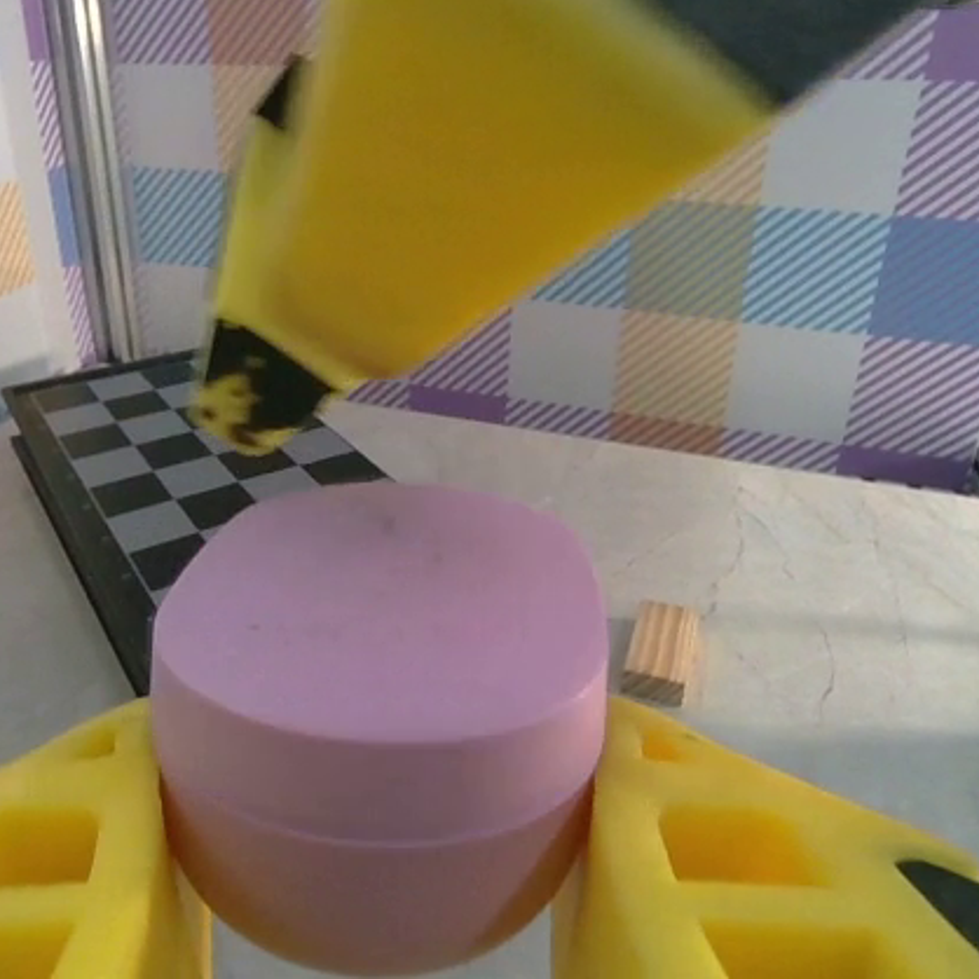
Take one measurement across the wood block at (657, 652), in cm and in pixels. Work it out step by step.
True size ~ 3.3 cm
Endpoints: (628, 645), (696, 662)
Apparent size = sqrt((696 - 628)**2 + (662 - 645)**2) = 70 px
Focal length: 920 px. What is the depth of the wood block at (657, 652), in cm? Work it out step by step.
Distance = focal length * true size / apparent size = 920 * 3.3 / 70 = 43.4 cm
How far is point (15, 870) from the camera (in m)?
0.07
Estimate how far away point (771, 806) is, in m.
0.07
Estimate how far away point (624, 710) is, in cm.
8.1
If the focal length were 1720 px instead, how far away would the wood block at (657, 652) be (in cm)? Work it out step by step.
Distance = focal length * true size / apparent size = 1720 * 3.3 / 70 = 81.1 cm
